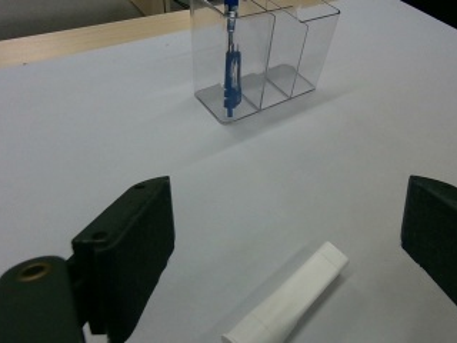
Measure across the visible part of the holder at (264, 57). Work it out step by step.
Actual size ≈ 13.3 cm
Edges: (193, 62), (324, 62)
Apparent size = 324 − 193 = 131 px
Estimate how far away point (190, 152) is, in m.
0.266
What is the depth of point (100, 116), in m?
0.279
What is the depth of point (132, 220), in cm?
7.1
